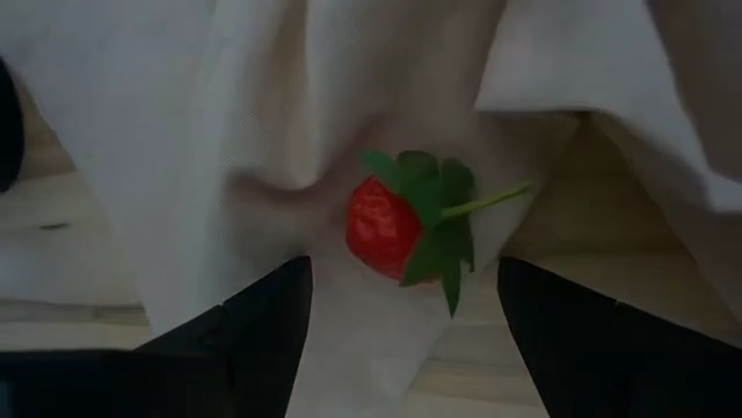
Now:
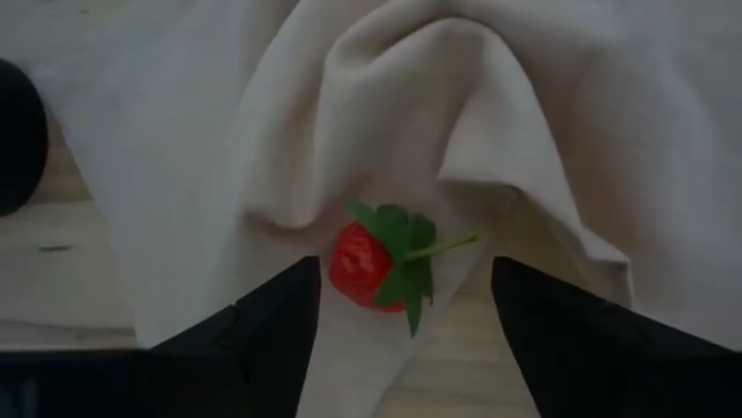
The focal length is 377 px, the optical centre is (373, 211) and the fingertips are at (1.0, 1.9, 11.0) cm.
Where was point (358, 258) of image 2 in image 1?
[377, 222]
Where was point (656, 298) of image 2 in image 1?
out of view
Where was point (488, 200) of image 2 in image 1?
[541, 131]
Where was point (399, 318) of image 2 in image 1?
[433, 289]
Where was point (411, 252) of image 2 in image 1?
[446, 210]
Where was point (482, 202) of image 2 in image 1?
[533, 135]
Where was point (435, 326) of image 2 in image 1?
[476, 292]
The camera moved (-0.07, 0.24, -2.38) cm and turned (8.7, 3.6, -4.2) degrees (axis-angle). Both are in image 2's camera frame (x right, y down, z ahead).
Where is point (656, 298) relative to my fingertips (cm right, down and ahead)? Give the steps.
In image 1: out of view, so can't triangulate
Depth ≈ 9.8 cm
Right of the camera ≈ 7.5 cm
Down from the camera ≈ 2.3 cm
From the fingertips = (right, down, depth) − fingertips = (7.5, 2.3, 9.8) − (1.0, 1.9, 11.0) = (6.5, 0.4, -1.2) cm
Between the fingers? no
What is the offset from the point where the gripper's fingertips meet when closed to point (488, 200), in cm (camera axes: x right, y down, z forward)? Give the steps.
In image 1: (541, 131)
Lens distortion: small
Without the rotation = (541, 131) rotated by (-8.7, -3.6, 4.2) degrees = (514, 202)
Parallax in x = 514 − 488 = 26 px
Pixels from centre = 514 − 373 = 141 px
Depth = (focal length × move right − pixels from centre × move ahead) / parallax = (377 × (-0.07) − 141 × (-2.38)) / 26 = (-26.39 − (-335.58)) / 26 = 309.19 / 26 = 11.9 cm
Right of the camera = (x − centre x) × depth / focal length = (488 − 373) × 11.9 / 377 = 3.6 cm
Down from the camera = (y − centre y) × depth / focal length = (200 − 211) × 11.9 / 377 = -0.3 cm
From the fingertips = (right, down, depth) − fingertips = (3.6, -0.3, 11.9) − (1.0, 1.9, 11.0) = (2.6, -2.2, 0.9) cm
Between the fingers? no
